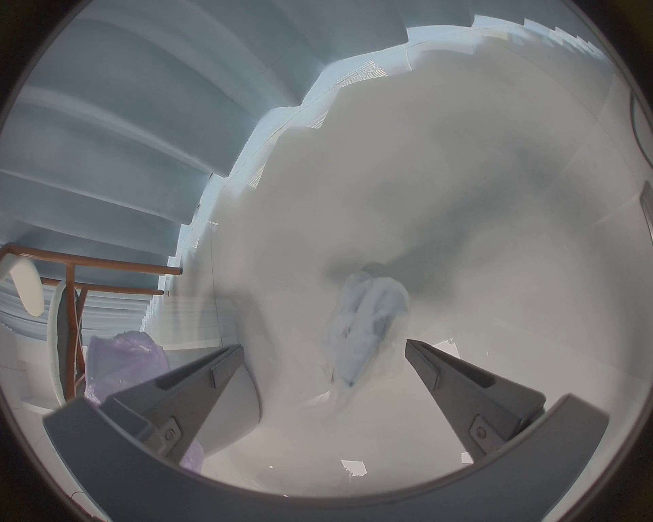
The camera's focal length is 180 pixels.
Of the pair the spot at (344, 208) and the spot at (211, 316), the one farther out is the spot at (211, 316).
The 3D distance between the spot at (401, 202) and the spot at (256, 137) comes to 35.0 cm.
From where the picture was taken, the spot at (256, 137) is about 32.3 cm away.
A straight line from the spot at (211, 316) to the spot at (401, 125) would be 47.7 cm long.
